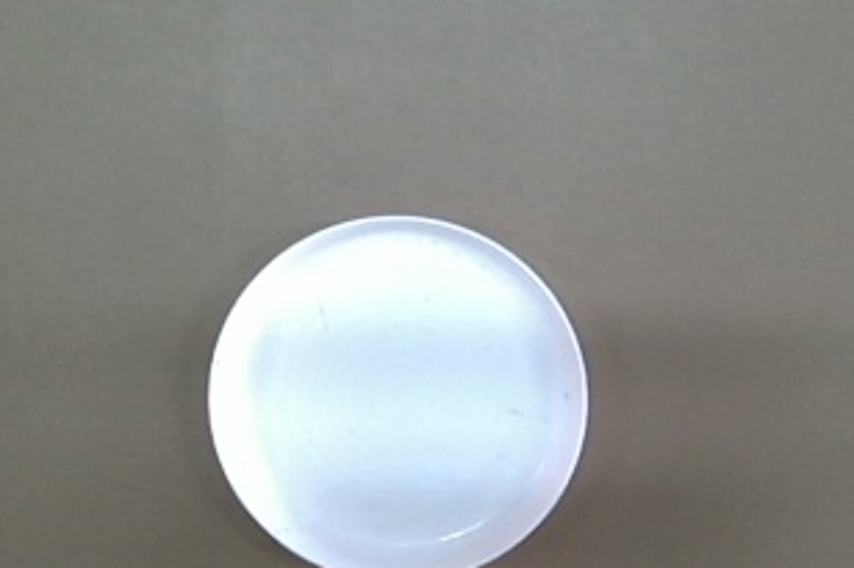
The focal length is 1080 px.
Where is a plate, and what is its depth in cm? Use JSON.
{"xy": [397, 369], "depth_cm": 54.0}
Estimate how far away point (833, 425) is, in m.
0.554
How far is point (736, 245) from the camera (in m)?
0.534
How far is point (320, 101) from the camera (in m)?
0.516
